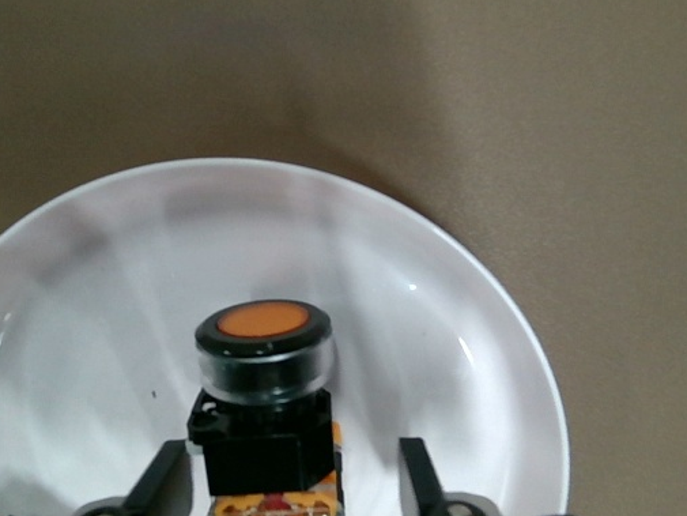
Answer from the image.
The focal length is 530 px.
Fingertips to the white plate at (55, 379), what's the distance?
About 7.6 cm straight-line.
